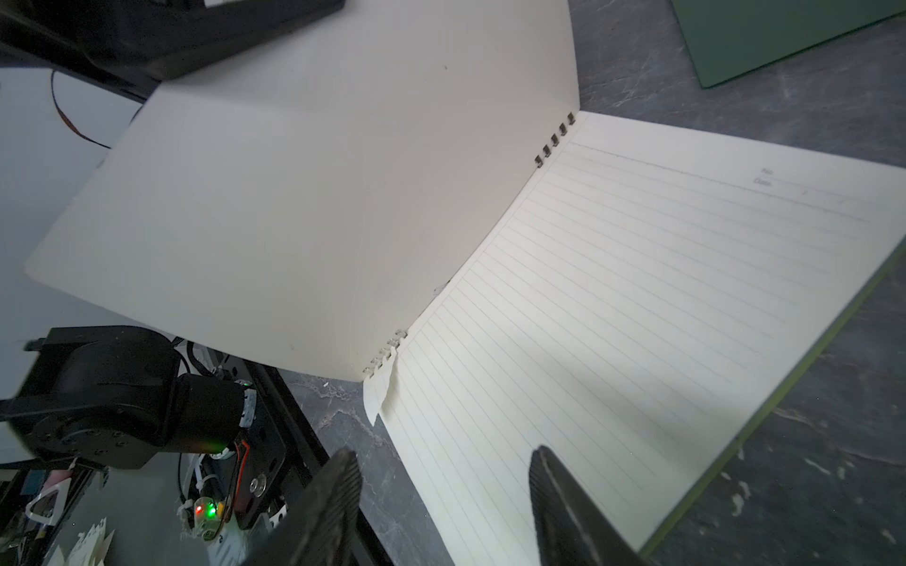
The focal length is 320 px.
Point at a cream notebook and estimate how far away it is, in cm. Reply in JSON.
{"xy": [309, 181], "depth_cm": 15.1}
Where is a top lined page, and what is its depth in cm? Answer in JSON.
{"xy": [675, 258], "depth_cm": 16.9}
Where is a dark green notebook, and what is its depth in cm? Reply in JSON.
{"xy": [741, 34], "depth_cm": 19.7}
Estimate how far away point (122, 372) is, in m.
0.233
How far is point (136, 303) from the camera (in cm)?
14.1
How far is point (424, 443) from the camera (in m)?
0.207
